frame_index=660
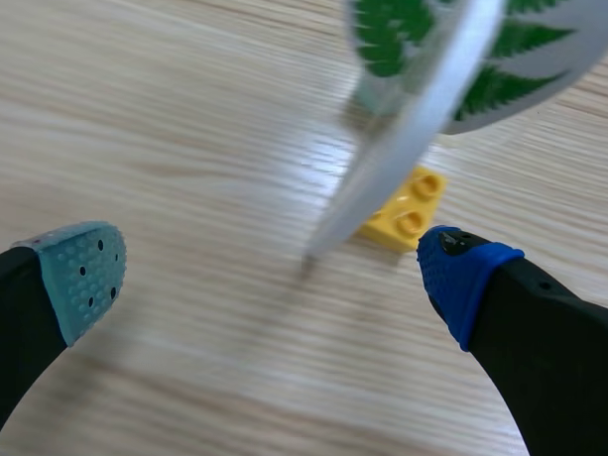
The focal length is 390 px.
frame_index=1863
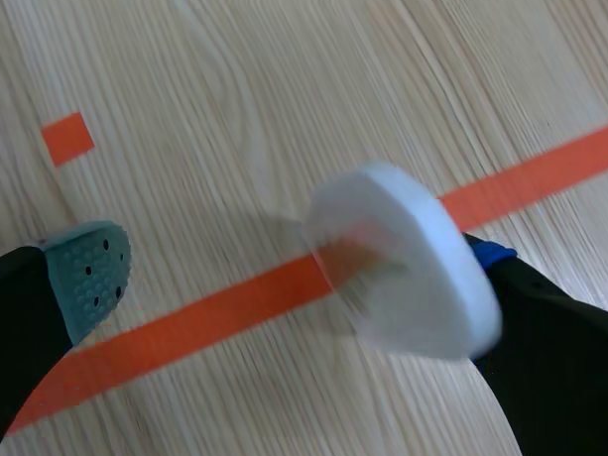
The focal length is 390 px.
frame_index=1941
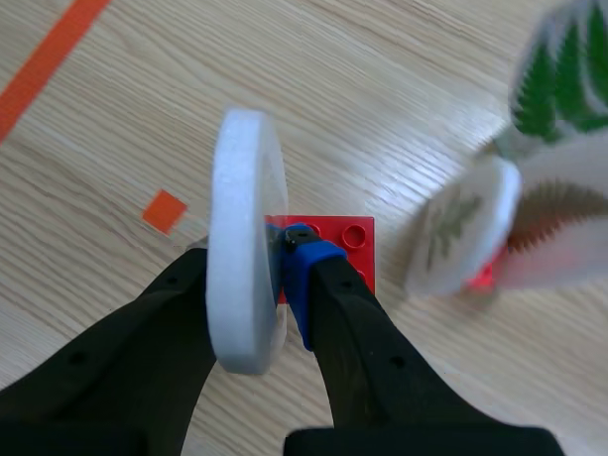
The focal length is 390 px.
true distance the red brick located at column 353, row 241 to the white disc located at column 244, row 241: 6.7cm
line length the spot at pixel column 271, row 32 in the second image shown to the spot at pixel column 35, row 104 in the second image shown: 11.8cm
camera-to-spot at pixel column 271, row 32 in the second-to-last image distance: 19.0cm
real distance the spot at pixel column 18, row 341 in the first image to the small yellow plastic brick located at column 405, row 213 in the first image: 12.6cm
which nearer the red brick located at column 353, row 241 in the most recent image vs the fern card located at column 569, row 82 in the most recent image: the red brick
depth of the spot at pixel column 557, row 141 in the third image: 17.8cm
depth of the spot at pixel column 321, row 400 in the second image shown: 16.5cm
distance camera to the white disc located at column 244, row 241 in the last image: 8.0cm
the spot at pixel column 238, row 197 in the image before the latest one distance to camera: 17.8cm
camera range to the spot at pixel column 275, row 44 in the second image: 18.9cm
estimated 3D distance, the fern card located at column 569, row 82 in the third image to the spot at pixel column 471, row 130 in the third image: 6.5cm
